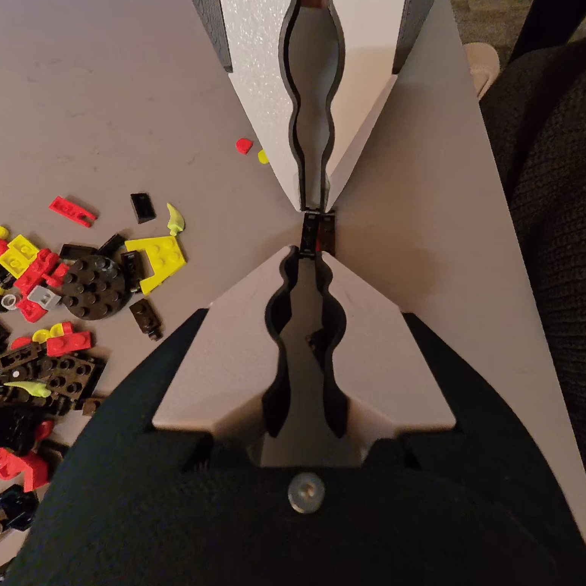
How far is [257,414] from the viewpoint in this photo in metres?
0.069

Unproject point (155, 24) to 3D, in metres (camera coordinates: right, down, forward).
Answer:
(-0.089, -0.178, 0.201)

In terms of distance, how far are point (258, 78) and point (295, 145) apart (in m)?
0.028

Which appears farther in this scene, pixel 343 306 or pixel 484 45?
pixel 484 45

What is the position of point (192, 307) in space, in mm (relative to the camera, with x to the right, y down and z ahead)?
(-50, 6, 159)

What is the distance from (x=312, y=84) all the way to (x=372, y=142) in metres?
0.054

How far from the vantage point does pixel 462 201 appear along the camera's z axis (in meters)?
0.167

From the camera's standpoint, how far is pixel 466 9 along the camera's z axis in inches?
43.73

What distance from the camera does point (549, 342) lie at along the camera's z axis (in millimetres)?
146

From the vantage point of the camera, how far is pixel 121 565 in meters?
0.045

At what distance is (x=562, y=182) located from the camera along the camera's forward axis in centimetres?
14.2

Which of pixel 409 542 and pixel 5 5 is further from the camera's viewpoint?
pixel 5 5

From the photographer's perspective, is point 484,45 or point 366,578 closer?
point 366,578

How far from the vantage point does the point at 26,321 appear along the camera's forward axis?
0.523 ft

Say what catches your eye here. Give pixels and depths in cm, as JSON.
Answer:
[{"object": "grey table", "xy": [86, 78], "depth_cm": 19.3}, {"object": "black round plate", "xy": [91, 285], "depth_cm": 15.7}, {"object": "yellow wedge plate", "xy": [159, 261], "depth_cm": 16.1}]

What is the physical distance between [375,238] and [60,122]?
195mm

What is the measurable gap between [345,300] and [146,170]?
14.5cm

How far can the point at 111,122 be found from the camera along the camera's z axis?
0.185m
